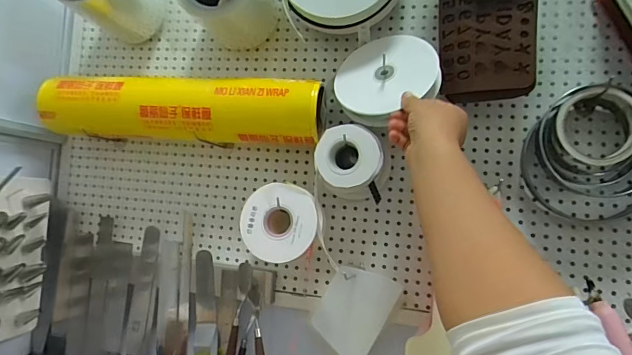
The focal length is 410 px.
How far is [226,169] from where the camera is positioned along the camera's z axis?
646 mm

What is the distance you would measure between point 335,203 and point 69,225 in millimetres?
453

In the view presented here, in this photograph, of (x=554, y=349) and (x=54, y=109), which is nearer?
(x=554, y=349)

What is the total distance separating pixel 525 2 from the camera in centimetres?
50.2

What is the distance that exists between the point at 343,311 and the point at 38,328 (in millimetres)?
507

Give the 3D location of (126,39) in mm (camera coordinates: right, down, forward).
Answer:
(-317, -231, 689)

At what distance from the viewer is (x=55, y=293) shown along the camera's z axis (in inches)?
27.18

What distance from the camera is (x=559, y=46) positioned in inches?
22.20

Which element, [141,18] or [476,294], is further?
[141,18]

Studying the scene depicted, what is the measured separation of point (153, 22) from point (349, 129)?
1.333 ft

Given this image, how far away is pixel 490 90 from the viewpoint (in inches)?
20.42

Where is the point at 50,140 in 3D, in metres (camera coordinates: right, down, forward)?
(-0.444, -0.062, 0.687)

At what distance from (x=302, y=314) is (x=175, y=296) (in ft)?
0.64

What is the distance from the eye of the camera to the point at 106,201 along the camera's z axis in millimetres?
684

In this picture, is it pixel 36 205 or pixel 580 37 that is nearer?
pixel 580 37

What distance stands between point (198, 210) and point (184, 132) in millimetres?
132

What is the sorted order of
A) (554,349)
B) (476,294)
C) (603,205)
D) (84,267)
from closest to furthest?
(554,349) → (476,294) → (603,205) → (84,267)

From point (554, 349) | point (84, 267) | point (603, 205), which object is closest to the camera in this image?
point (554, 349)

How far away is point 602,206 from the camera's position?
53.3cm

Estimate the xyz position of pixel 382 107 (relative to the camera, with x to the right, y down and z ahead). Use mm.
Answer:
(84, -88, 520)

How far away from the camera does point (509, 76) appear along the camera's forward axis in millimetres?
499

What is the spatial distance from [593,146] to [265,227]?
0.45 meters

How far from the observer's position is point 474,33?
20.51 inches
